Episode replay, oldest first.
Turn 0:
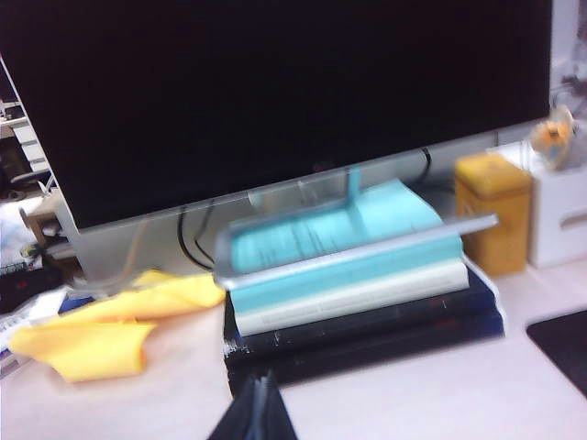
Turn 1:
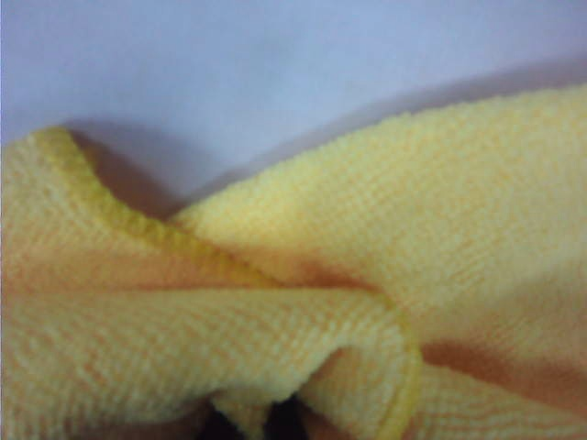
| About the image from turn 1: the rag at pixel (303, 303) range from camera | 76 millimeters |
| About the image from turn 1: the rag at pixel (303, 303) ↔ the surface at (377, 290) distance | 19 millimeters |
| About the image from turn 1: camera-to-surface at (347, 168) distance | 84 millimeters |
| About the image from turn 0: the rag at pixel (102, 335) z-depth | 508 millimeters |
